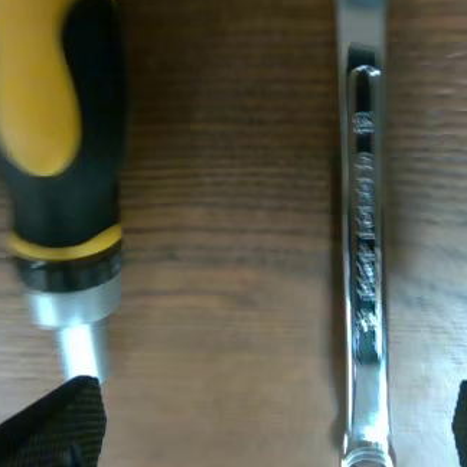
EE-frame delta to the silver wrench (inches): 1.0 right; 1.2 down; 0.9 forward
forward gap from the jaw tips along the approach axis to the black-and-yellow screwdriver (inches): 0.6
end effector aim correction toward the black-and-yellow screwdriver (inches): 1.6 left; 2.5 up
